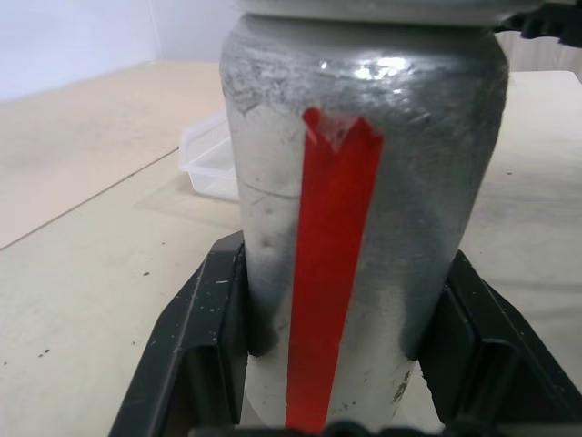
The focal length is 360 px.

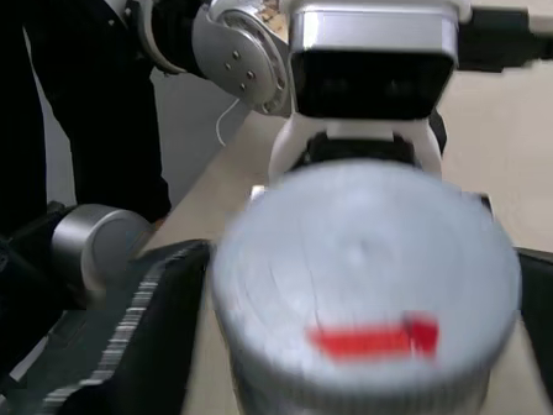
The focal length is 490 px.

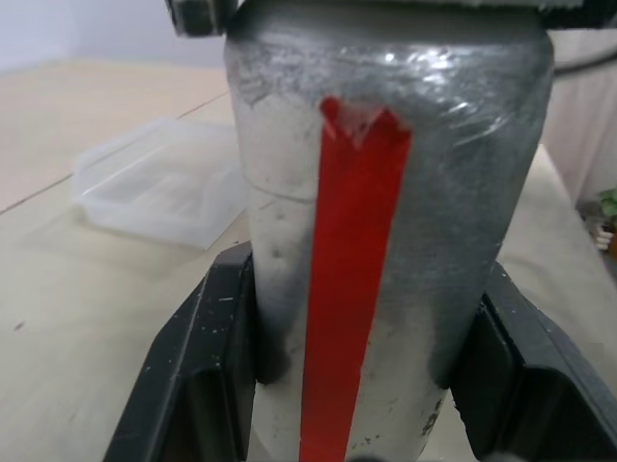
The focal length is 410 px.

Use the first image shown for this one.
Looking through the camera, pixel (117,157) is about thirty-five centimetres away.
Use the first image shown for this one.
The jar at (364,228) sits six centimetres from the camera.
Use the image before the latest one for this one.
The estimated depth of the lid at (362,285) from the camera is seven centimetres.
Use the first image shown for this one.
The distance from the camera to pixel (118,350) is sixteen centimetres.
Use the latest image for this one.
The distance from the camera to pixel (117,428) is six centimetres.
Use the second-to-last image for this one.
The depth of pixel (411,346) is seven centimetres.
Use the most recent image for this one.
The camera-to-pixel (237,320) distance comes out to seven centimetres.
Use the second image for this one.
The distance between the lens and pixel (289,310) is seven centimetres.
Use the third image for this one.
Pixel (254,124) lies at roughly six centimetres from the camera.
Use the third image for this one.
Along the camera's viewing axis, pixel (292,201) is six centimetres out.
